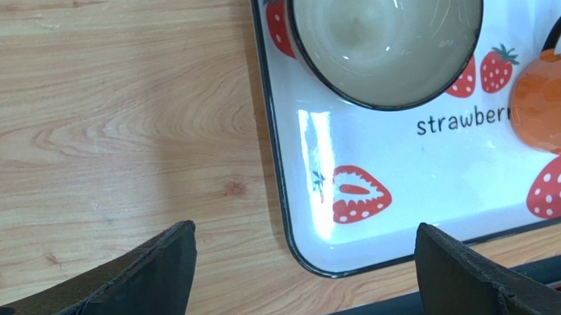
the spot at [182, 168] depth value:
32 cm.
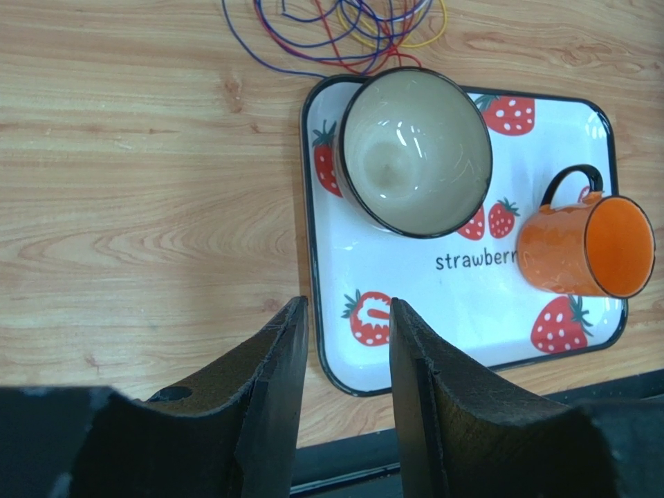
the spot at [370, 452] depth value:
39 cm.
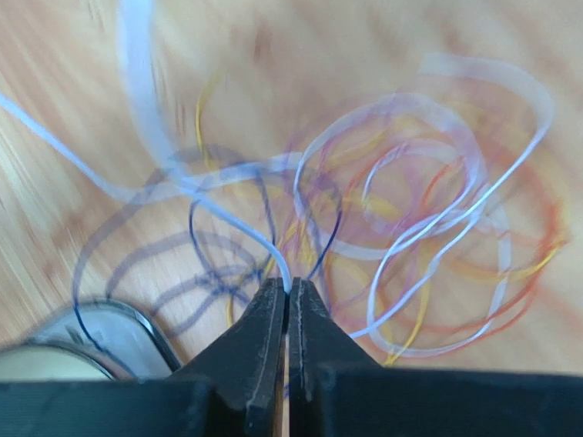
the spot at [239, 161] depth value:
33 cm.
